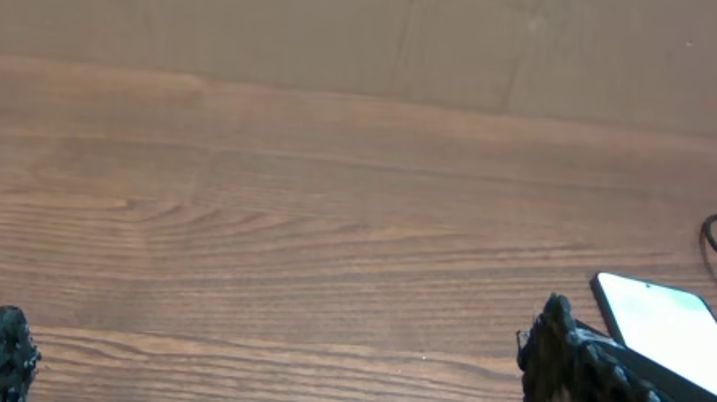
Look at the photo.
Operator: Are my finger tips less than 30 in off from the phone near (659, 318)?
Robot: yes
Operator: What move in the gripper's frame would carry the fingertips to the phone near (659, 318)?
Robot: right 9.9 in / down 7.2 in / forward 7.7 in
